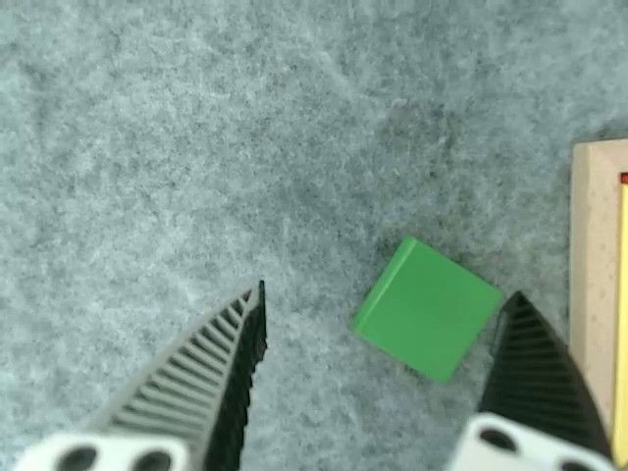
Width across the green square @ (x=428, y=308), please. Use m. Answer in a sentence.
I'd say 0.034 meters.
